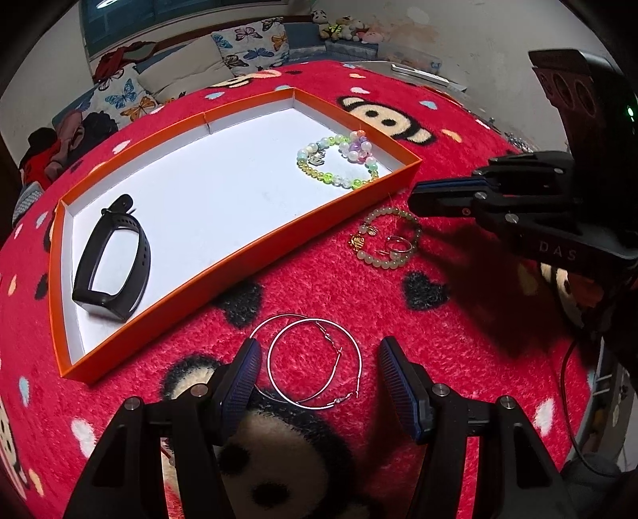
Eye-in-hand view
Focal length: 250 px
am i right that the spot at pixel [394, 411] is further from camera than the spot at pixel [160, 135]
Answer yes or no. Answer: No.
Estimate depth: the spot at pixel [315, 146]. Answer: Looks like 20.6 cm.
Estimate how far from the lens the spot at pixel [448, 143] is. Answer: Its depth is about 24.4 cm.
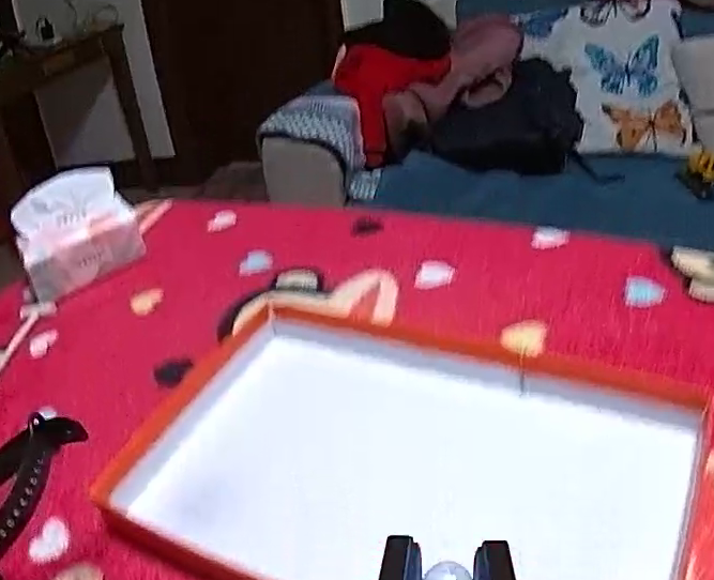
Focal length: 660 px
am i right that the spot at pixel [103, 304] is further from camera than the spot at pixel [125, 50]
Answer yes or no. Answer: No.
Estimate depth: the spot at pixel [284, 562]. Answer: Looks like 30.9 cm.
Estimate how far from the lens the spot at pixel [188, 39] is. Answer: Its depth is about 261.7 cm.
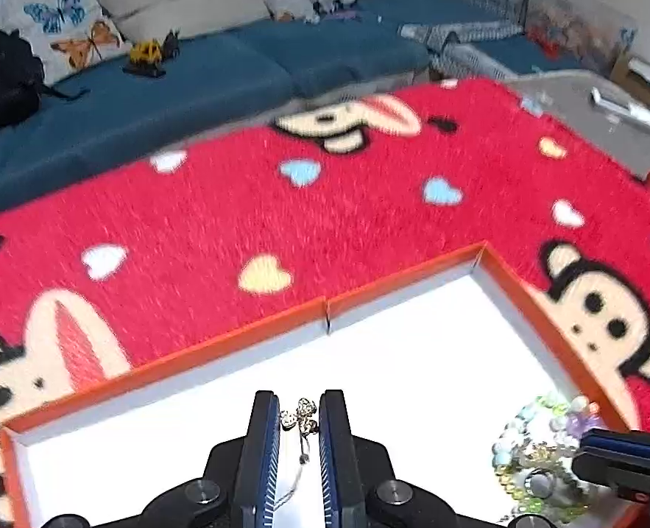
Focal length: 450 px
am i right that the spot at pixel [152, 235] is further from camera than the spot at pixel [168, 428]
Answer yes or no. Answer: Yes.
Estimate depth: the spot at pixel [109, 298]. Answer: Looks like 26.6 cm.
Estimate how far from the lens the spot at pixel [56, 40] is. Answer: Its depth is about 113.8 cm.
